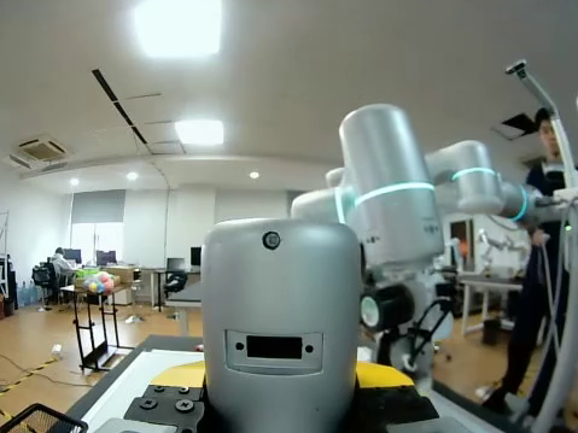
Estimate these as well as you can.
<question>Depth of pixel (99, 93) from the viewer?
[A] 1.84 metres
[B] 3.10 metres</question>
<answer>[A] 1.84 metres</answer>
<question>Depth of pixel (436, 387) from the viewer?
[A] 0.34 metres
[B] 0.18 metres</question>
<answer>[A] 0.34 metres</answer>
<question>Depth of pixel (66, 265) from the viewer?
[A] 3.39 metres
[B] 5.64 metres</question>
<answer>[A] 3.39 metres</answer>
